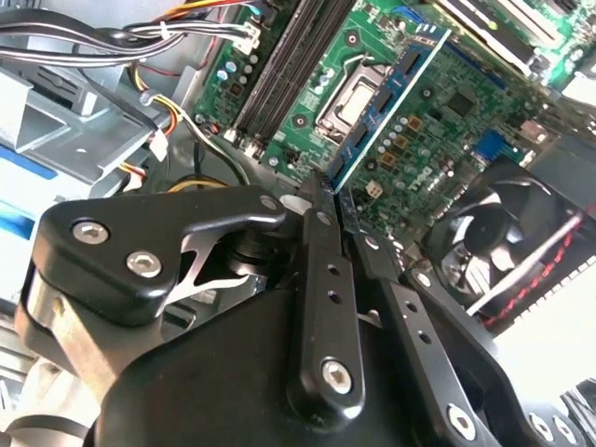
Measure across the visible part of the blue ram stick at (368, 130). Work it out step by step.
Real span ≈ 7.6 cm
Edge pixels: (332, 186), (436, 27)
Span in pixels = √((436 - 332)² + (186 - 27)²) = 190 px
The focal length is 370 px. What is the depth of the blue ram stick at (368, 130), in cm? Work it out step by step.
Distance from the camera = focal length · real span / span in pixels = 370 · 7.6 / 190 = 14.8 cm
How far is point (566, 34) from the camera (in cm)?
27.7
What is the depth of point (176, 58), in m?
0.301
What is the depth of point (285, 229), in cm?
12.0
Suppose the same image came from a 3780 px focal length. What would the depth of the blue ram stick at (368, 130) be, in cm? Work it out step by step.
Distance from the camera = focal length · real span / span in pixels = 3780 · 7.6 / 190 = 151.2 cm
